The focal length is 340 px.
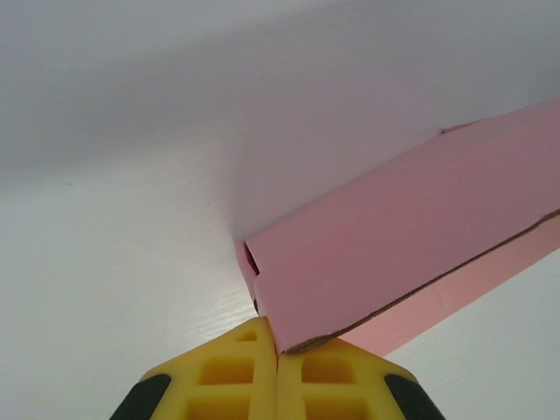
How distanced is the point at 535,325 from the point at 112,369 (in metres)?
0.297

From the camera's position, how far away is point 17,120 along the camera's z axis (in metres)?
0.174

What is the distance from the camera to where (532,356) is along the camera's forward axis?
0.855 feet

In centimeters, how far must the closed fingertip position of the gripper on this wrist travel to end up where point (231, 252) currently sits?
11.8

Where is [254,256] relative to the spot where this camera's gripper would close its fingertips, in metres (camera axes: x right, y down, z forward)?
(-0.015, -0.009, 0.098)

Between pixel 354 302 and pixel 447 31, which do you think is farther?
pixel 447 31

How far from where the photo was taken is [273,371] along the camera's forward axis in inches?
2.54

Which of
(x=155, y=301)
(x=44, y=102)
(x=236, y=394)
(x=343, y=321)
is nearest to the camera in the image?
(x=236, y=394)

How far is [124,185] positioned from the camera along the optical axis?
0.619ft

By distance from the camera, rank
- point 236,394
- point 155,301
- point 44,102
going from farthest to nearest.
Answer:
point 155,301 > point 44,102 > point 236,394

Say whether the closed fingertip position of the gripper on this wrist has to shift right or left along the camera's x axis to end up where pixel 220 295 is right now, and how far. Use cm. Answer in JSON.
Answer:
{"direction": "left", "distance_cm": 3.6}

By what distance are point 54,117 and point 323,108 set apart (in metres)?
0.147

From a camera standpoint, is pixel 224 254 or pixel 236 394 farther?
pixel 224 254

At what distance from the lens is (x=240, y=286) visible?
0.691ft

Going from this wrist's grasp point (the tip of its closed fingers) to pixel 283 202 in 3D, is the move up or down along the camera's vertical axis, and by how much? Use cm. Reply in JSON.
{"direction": "up", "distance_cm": 3.9}

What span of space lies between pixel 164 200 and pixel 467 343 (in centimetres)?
23.2

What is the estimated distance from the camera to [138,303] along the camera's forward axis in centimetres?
20.0

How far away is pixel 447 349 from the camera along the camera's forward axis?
243 mm

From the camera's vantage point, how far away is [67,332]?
7.65 inches

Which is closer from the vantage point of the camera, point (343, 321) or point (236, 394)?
point (236, 394)

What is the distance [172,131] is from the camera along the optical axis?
19.0 cm

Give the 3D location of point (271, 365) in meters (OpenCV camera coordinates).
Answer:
(-0.001, 0.030, 0.067)

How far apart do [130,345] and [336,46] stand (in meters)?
0.214

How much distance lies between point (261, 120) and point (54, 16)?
0.115 meters

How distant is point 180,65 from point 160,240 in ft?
0.321

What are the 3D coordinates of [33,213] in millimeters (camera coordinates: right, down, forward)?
(-130, 2, 182)

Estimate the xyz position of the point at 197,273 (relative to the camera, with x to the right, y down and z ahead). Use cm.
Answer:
(-4.8, 3.8, 20.4)
